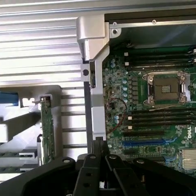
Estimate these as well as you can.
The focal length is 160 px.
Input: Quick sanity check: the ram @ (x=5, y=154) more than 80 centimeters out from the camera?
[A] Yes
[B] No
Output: [B] No
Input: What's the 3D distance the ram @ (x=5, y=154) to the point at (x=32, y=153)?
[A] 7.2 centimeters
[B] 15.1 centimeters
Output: [A] 7.2 centimeters
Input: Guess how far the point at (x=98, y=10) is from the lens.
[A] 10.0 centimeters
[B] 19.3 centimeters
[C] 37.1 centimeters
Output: [C] 37.1 centimeters
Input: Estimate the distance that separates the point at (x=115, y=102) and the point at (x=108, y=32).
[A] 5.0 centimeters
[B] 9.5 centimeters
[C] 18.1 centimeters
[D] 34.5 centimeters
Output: [C] 18.1 centimeters
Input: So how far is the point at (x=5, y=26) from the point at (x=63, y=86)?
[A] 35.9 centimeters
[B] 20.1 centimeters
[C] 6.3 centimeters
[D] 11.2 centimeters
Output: [B] 20.1 centimeters
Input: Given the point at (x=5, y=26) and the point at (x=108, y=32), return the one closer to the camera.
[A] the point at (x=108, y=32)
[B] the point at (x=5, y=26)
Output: [A] the point at (x=108, y=32)
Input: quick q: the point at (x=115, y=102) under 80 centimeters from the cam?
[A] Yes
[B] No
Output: [A] Yes
